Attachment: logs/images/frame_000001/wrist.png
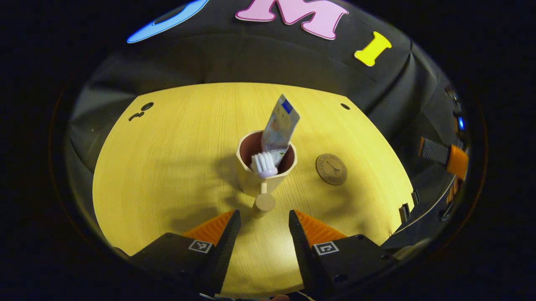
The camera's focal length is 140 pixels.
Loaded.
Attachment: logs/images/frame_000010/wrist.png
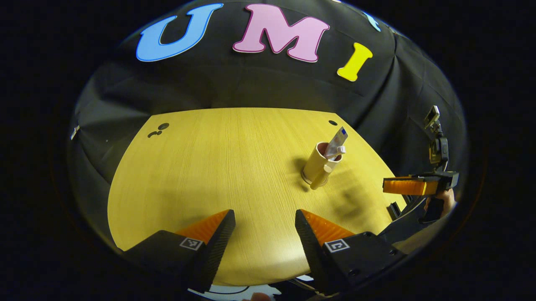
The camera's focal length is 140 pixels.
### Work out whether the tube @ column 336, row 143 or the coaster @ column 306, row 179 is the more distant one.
The coaster

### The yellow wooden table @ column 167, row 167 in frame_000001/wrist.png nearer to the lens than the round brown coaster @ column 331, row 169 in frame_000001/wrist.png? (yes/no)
Yes

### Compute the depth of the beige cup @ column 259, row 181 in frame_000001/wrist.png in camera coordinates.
14.9 cm

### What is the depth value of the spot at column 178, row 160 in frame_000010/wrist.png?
33.2 cm

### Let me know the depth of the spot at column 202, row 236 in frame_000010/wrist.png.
7.8 cm

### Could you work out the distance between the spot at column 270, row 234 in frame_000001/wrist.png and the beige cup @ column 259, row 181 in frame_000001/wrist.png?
12.5 cm

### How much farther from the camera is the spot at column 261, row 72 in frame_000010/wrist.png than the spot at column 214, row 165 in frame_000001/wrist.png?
20.3 cm

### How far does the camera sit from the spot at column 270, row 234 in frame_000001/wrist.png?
18.6 cm

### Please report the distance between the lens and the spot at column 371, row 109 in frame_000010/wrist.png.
66.7 cm

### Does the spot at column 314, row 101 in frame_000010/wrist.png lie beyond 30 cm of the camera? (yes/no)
Yes

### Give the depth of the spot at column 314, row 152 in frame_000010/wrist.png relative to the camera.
32.1 cm

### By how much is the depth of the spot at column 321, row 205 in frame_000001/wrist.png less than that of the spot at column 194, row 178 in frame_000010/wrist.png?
7.0 cm

